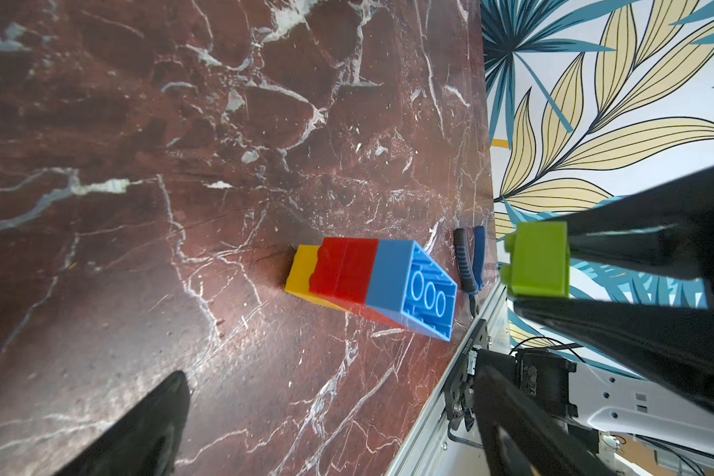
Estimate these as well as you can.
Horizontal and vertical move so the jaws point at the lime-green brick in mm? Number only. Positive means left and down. -89, -9
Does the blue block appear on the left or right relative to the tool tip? right
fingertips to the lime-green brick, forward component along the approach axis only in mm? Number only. 40
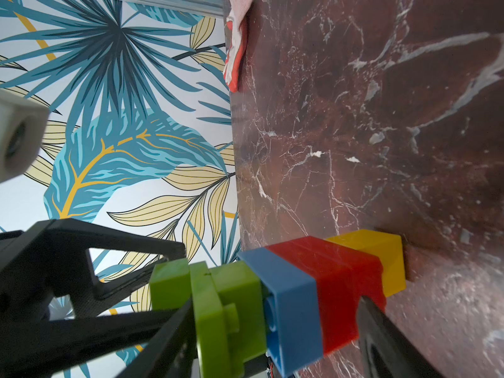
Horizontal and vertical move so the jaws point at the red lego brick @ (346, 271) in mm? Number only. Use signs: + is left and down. -32, -10
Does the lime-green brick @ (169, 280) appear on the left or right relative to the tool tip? left
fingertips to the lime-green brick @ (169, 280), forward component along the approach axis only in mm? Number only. 14
